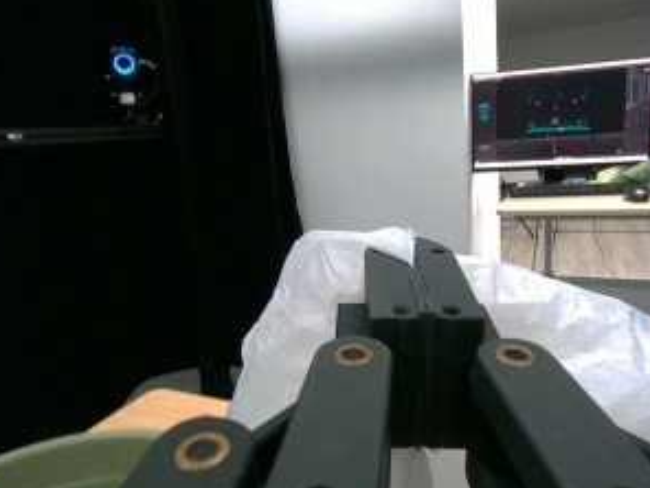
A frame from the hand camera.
Operator: distance from camera to the point at x=218, y=346?
Robot: 1.77 metres.
Operator: Please give distance of the point at x=345, y=192 from the point at x=273, y=100.
Robot: 0.45 metres.
Operator: Give the range difference of the point at x=462, y=185 relative to the point at x=159, y=60.
Robot: 0.23 metres.
Operator: Between the point at x=77, y=355 and the point at x=345, y=192, what's closest to the camera?
Robot: The point at x=77, y=355.
